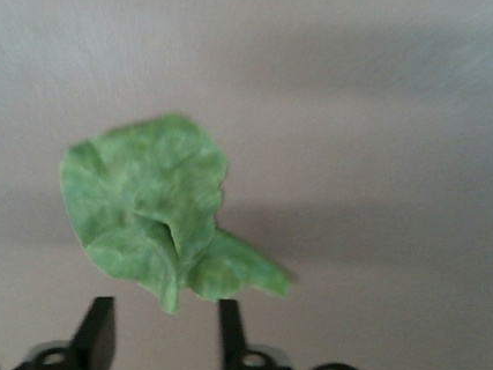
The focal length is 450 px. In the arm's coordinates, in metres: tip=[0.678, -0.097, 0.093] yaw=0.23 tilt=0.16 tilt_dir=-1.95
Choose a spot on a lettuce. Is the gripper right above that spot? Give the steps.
Lettuce: at (149, 208)
Going straight down, the gripper lands at: (189, 244)
Gap right in the picture ≈ -0.022 m
Gap up in the picture ≈ 0.021 m
Picture right, in the arm's axes = (cos(yaw), sin(yaw)) = (cos(0.23), sin(0.23)) = (0.974, 0.228)
Picture up, in the arm's axes = (-sin(yaw), cos(yaw)) = (-0.228, 0.974)
Move = gap right × picture right + gap up × picture up = -0.022 × (0.974, 0.228) + 0.021 × (-0.228, 0.974) = (-0.026, 0.015) m
New position = tip + move = (0.678, -0.097) + (-0.026, 0.015) = (0.652, -0.082) m
Distance to move = √((-0.026)² + 0.015²) = 0.030 m
Lined up (within 0.02 m)? 0.030 ≥ 0.02, so no
